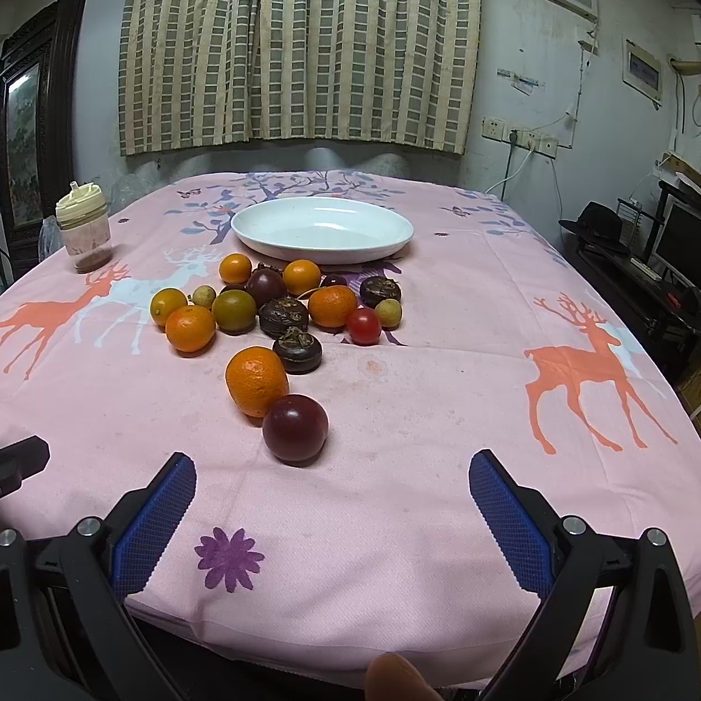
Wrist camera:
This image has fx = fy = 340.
Verify: width of the red tomato > 6 cm? (Y/N)

N

What's the 3D distance the red tomato at x=363, y=326 to the orange at x=256, y=380?

11.1 cm

Which one is closer to the lens, the green citrus or the worktop, in this image?

The worktop

Need depth of the red tomato from the camera.

27.6 cm

Estimate the distance between the camera and the dark purple plum.

18.1 cm

